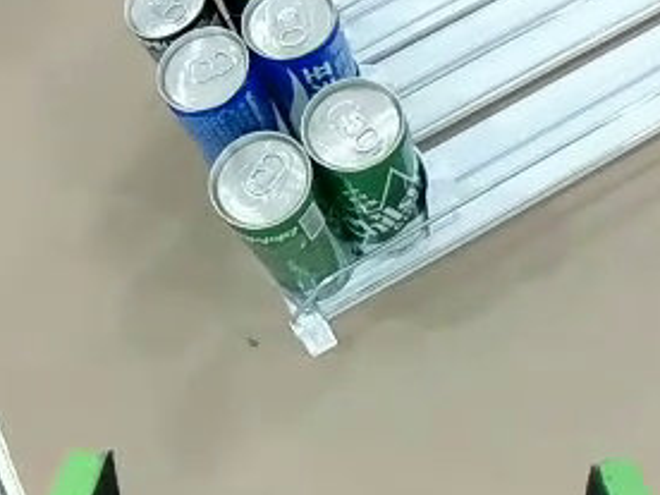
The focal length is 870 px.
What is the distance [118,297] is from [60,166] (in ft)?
0.389

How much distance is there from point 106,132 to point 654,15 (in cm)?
40.3

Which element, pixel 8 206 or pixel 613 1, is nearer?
pixel 613 1

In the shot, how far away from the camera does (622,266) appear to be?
0.509 metres

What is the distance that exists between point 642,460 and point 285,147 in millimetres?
272

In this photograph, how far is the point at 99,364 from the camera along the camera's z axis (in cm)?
55.7

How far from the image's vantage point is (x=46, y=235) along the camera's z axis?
23.57 inches

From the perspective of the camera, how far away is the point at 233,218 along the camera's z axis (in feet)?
1.365

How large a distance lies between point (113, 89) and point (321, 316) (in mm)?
248

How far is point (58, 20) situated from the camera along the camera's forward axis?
26.14 inches

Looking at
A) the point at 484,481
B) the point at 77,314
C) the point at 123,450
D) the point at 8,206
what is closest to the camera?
the point at 484,481

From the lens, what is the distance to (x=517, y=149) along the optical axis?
54.3 cm

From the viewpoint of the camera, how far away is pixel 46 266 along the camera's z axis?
0.590m

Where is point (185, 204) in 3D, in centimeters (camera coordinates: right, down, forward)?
(-9.9, -2.9, 58.4)

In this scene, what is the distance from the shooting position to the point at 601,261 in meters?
0.513

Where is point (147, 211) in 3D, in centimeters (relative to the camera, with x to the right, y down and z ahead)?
(-12.7, -2.5, 58.8)

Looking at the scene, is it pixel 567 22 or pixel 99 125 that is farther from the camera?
pixel 99 125

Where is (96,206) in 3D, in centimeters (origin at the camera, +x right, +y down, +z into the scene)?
(-16.6, -2.9, 59.8)

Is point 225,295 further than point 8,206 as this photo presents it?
No

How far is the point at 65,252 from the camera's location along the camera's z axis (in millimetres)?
591

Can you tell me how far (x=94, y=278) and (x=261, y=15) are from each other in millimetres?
232

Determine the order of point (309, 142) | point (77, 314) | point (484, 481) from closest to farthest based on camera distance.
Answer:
point (309, 142) < point (484, 481) < point (77, 314)

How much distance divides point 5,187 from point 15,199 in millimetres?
15
